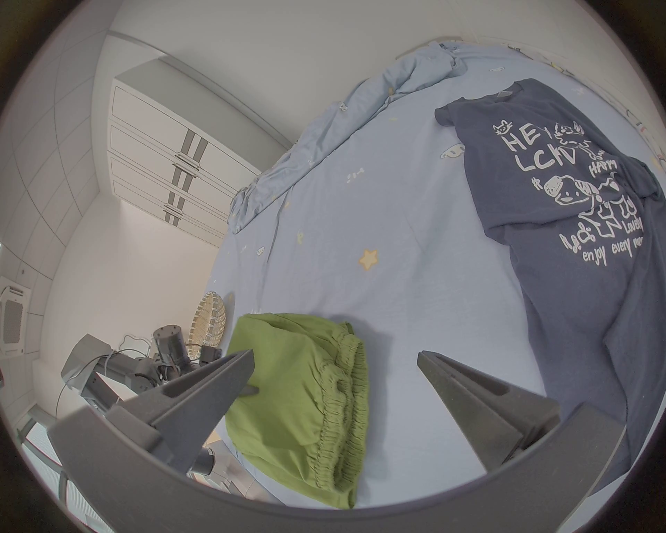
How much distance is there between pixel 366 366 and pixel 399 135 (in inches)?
18.59

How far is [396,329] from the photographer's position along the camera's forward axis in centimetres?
20.6

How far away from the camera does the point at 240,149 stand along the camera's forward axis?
1.10 m

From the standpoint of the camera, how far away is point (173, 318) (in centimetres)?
231.6

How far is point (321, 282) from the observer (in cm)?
33.2

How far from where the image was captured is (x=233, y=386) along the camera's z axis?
70 mm

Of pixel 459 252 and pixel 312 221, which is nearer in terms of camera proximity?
pixel 459 252

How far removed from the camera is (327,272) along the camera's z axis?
1.085 ft

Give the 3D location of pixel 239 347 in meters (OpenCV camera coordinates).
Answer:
(-0.163, 0.141, 0.278)

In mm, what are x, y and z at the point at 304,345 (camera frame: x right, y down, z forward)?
(-36, 99, 218)

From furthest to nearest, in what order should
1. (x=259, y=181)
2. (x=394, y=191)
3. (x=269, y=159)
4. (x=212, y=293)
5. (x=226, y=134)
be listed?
1. (x=269, y=159)
2. (x=226, y=134)
3. (x=259, y=181)
4. (x=212, y=293)
5. (x=394, y=191)

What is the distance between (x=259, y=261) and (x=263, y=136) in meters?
1.39

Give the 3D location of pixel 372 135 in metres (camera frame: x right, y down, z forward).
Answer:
(0.111, -0.376, 0.439)

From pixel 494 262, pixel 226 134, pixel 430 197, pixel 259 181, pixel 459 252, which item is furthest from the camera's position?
pixel 226 134

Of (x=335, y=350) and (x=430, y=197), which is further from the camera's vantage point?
(x=430, y=197)

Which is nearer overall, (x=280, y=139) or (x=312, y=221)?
(x=312, y=221)

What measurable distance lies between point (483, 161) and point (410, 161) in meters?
0.14

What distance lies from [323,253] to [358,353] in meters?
0.22

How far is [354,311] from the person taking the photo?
0.26 m

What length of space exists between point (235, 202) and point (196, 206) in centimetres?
87.3

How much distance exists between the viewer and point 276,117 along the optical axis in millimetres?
1235

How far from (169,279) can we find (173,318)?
27.81 inches

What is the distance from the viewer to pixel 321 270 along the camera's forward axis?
13.61 inches
